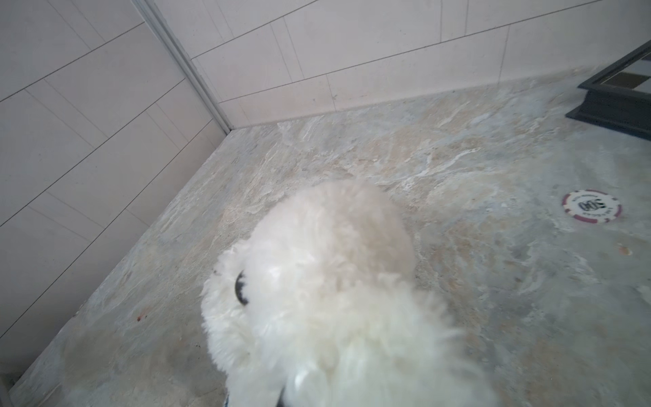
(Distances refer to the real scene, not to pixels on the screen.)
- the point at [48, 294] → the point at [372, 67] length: 81 centimetres
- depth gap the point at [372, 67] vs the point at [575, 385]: 32 centimetres
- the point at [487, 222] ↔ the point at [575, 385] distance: 15 centimetres
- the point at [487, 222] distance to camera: 26 centimetres
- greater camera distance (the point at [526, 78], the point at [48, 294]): the point at [48, 294]
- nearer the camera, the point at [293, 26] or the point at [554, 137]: the point at [554, 137]
